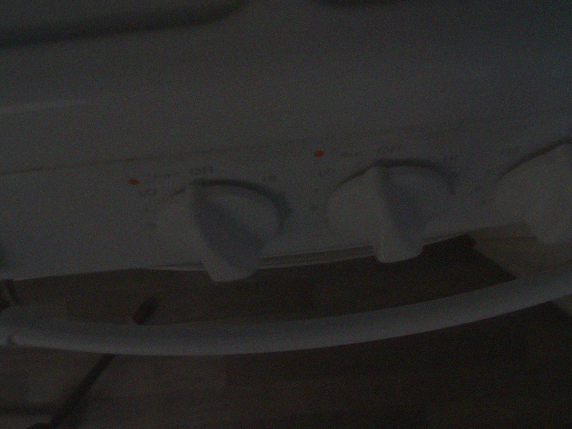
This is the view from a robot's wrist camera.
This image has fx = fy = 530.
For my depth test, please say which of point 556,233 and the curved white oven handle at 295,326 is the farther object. In terms of distance to the camera, between point 556,233 and the curved white oven handle at 295,326 the larger belongs to the curved white oven handle at 295,326.
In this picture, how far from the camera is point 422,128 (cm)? The distance between the lens and point 422,128 is 18.9 cm.
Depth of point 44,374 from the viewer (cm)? Judging by eye, point 44,374 is 110.3 cm from the camera.
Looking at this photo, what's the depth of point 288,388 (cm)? The depth of point 288,388 is 109.4 cm.
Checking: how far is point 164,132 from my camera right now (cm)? The camera is separated from point 164,132 by 17.8 cm.
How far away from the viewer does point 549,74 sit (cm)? Along the camera's viewing axis, point 549,74 is 17.1 cm out.
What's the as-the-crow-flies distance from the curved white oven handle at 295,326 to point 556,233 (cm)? The Euclidean distance from the curved white oven handle at 295,326 to point 556,233 measures 15.1 cm.
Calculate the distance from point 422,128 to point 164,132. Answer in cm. Point 422,128 and point 164,132 are 8.9 cm apart.
